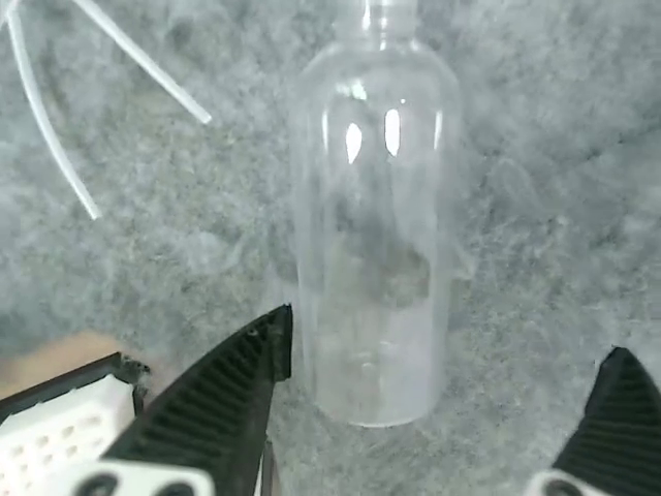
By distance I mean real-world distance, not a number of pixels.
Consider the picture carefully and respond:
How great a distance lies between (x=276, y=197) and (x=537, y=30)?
88 mm

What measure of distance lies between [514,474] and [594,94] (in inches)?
5.79

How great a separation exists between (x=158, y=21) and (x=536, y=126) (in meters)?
0.111

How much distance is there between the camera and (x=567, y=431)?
183 mm

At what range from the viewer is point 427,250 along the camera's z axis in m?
0.152

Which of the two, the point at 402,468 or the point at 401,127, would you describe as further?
the point at 402,468

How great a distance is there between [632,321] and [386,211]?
9.8cm

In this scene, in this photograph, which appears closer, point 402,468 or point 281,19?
point 281,19

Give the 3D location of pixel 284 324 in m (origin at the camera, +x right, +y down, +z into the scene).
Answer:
(-0.015, 0.020, 0.123)

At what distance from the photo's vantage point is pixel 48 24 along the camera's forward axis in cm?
12.5

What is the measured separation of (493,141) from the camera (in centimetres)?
14.0

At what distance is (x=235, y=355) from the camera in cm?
10.9

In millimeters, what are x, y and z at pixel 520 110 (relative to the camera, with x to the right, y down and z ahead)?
(53, -41, 137)

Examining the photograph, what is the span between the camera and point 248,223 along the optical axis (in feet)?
0.485

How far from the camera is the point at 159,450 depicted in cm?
8.3

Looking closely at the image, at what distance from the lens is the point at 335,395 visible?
0.171 m

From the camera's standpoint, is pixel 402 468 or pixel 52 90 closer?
pixel 52 90
